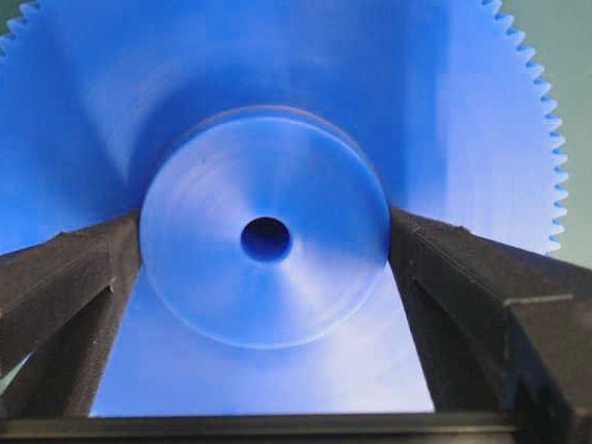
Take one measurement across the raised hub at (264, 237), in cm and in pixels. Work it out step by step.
Physical size ≈ 6.2 cm
Endpoints: (264, 107), (264, 348)
Size in pixels = 348 - 107 = 241 px
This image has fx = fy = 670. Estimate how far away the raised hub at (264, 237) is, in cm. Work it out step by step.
Depth = focal length × physical size / size in pixels = 670 × 6.2 / 241 = 17.2 cm
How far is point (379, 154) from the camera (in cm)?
16.8
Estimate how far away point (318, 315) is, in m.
0.170
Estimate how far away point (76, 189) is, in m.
0.169
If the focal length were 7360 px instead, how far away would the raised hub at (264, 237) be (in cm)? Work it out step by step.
Depth = focal length × physical size / size in pixels = 7360 × 6.2 / 241 = 189.3 cm
